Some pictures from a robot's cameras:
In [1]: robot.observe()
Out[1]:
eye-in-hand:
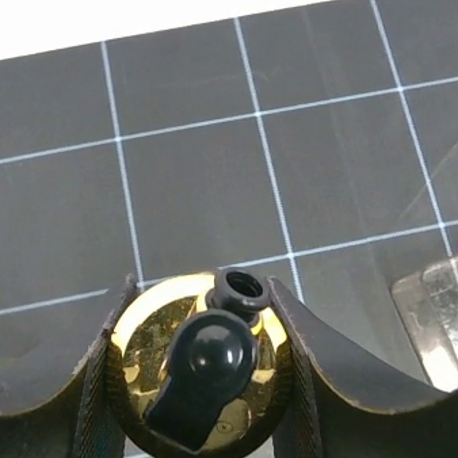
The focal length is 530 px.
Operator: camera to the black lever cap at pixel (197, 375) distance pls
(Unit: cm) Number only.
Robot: 8.6
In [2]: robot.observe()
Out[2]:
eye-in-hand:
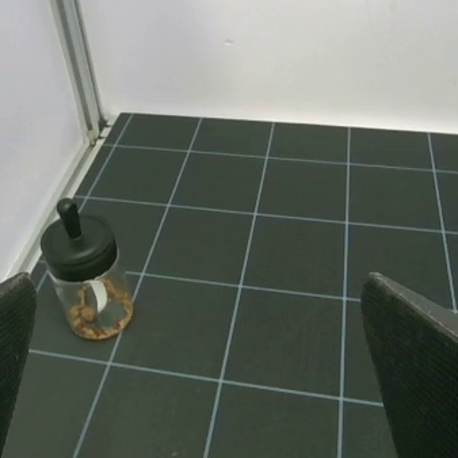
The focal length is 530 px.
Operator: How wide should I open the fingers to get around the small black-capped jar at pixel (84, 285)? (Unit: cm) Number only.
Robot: 6.0
